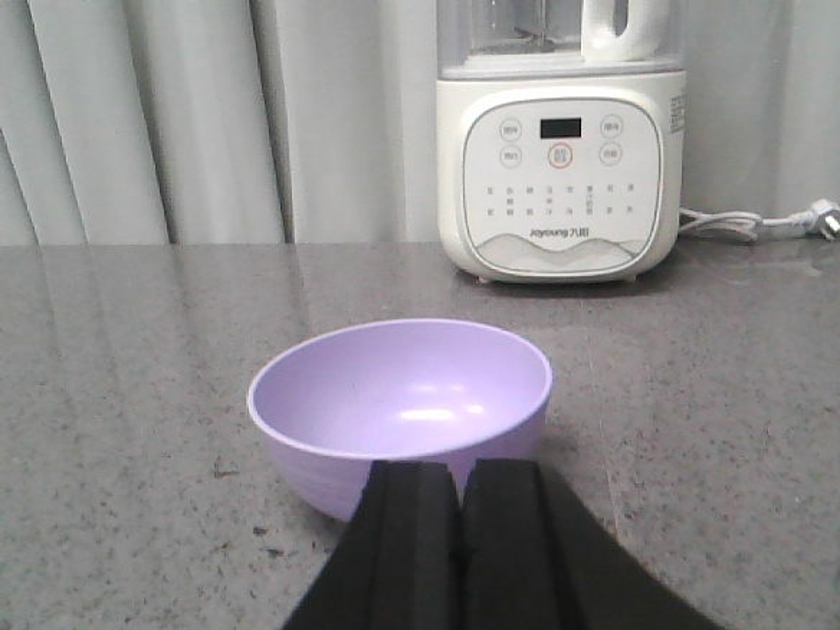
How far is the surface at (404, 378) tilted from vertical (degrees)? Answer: 37
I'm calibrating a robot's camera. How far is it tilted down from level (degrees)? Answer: 21
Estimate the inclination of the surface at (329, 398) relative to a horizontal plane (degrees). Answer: 57
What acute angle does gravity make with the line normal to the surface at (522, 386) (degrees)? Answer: 65
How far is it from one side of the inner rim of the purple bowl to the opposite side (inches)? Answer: 5.0
